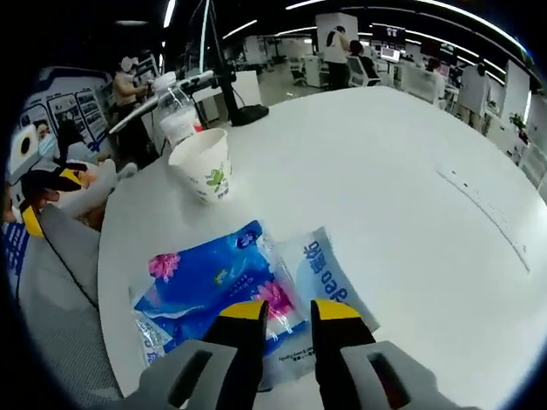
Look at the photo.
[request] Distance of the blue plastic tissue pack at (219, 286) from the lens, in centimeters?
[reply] approx. 12.6 cm
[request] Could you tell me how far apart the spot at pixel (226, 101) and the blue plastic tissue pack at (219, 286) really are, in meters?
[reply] approx. 0.556 m
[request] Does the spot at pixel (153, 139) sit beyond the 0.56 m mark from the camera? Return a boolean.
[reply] true
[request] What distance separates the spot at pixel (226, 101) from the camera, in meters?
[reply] approx. 0.506 m
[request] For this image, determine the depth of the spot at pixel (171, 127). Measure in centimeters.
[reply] approx. 20.0 cm
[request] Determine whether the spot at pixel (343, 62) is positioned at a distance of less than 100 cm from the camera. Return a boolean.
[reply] false
